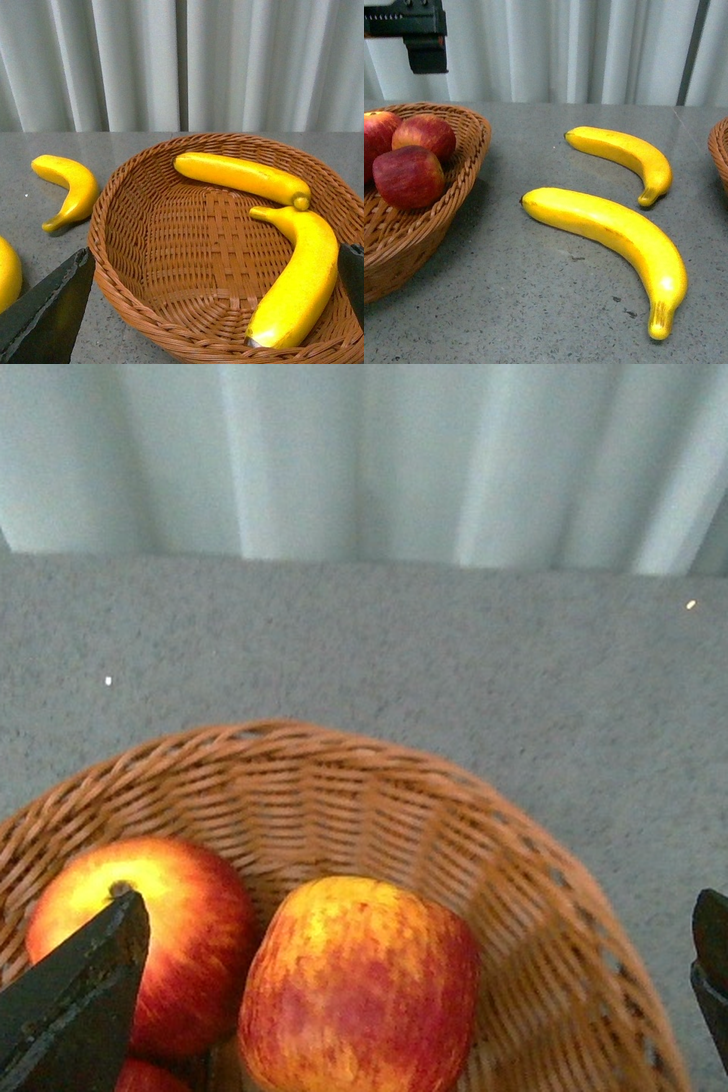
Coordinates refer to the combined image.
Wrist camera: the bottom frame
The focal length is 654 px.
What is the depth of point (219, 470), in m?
0.392
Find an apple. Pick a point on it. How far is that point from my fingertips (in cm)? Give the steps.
Where the fingertips would meet: pixel (407, 902), depth ≈ 10.2 cm
Apple: pixel (361, 991), depth ≈ 17.5 cm
Forward = object depth − fingertip depth = 17.5 − 10.2 = 7.3 cm
Right of the fingertips ≈ -0.6 cm
Down from the fingertips ≈ 3.9 cm
Straight-line distance = √(forward² + right² + down²) = √(7.3² + (-0.6)² + 3.9²) = 8.3 cm
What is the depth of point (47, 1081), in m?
0.073
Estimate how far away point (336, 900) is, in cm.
19.6
